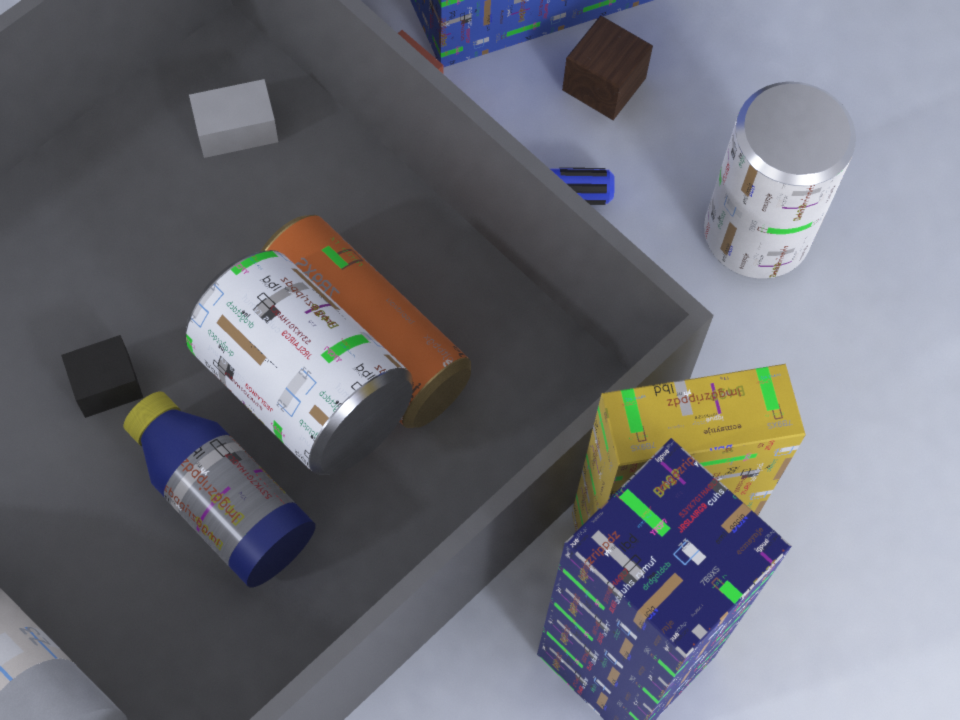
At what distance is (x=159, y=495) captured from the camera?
910 mm

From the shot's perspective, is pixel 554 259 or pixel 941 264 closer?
pixel 554 259

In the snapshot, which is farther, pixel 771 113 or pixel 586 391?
pixel 586 391

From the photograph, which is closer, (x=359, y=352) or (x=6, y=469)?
(x=359, y=352)

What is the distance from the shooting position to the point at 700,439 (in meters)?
0.741

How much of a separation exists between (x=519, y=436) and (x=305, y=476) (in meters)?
0.125

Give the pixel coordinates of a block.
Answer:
(102, 376)

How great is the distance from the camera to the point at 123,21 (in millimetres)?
970

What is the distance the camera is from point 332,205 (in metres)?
0.987

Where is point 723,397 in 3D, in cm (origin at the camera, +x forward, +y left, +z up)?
(74.9, -11.3, -1.7)

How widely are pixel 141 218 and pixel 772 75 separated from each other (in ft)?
1.345

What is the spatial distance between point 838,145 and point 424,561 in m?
0.323

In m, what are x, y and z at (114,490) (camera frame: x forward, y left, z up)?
(0.910, 0.207, -0.074)

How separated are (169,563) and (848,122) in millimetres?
446

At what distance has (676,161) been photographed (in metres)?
1.009

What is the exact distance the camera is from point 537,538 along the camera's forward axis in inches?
35.77

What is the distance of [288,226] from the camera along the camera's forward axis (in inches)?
36.24

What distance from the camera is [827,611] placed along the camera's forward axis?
89.6cm
